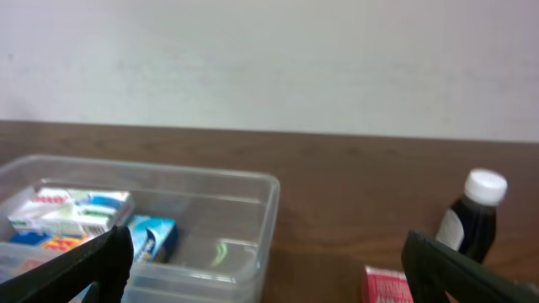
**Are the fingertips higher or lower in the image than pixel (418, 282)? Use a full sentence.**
In the image, the fingertips appear higher than pixel (418, 282).

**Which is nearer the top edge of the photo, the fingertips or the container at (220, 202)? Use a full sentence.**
The container at (220, 202) is closer to the top edge than the fingertips.

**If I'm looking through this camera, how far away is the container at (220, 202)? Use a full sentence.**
Along the camera's viewing axis, the container at (220, 202) is 309 mm out.

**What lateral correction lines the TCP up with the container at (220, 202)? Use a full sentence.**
The horizontal offset in the image from the tool tip to the container at (220, 202) is 54 mm to the left.

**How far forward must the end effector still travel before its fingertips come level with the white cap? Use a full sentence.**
Measured along the approach axis, the fingertips are short of the white cap by 144 mm.

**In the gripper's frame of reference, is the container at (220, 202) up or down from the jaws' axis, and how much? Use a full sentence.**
The up/down offset of the container at (220, 202) from the tool axis, in the gripper frame, is 110 mm down.

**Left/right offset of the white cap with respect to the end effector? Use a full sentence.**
The lateral shift required before the jaws line up with the white cap is 202 mm to the right.

